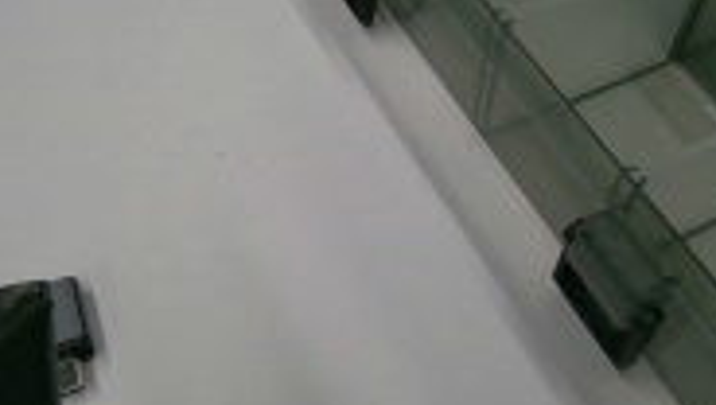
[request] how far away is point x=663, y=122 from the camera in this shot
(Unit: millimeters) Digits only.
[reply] 224
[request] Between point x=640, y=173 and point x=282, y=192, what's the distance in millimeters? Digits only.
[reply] 89
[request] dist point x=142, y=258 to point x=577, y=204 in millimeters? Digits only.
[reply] 102
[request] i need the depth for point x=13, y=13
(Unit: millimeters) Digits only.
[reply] 250
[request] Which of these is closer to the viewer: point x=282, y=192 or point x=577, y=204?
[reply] point x=577, y=204
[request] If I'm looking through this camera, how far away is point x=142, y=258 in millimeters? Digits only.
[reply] 202
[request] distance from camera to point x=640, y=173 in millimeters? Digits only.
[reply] 163
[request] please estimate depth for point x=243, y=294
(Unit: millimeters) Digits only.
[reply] 196
